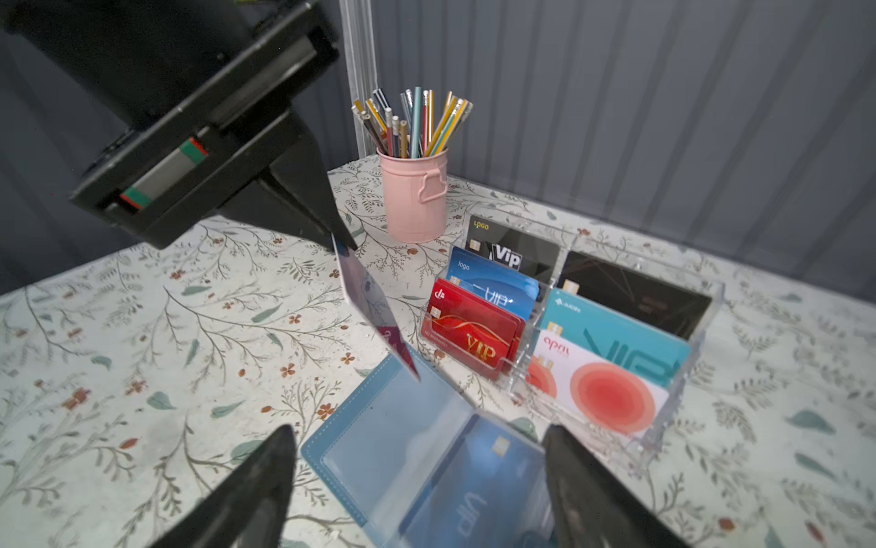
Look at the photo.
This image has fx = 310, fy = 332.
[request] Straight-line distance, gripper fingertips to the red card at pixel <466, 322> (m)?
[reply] I estimate 0.191 m.
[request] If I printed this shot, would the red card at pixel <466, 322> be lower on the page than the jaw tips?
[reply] No.
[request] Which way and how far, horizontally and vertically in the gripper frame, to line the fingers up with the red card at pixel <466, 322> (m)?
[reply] It's 0.044 m right and 0.081 m down.
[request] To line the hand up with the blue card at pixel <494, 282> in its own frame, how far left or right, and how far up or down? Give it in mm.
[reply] Go 68 mm right and 48 mm down.
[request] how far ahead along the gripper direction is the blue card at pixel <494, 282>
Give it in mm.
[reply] Around 179 mm to go.
